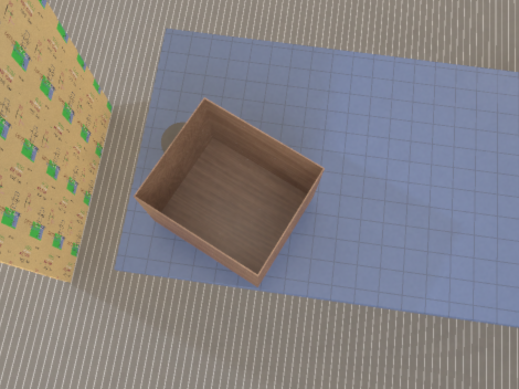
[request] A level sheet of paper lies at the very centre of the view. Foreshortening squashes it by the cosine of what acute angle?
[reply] 14 deg
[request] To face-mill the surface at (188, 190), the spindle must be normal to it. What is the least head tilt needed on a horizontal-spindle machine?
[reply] 90 deg
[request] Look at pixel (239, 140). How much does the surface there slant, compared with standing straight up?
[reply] 0 deg
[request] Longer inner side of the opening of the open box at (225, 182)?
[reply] 25.6 cm
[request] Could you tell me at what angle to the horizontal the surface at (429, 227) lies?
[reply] 0 deg
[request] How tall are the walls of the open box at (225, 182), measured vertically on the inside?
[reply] 21.5 cm
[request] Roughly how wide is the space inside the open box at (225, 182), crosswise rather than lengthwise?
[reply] 22.0 cm
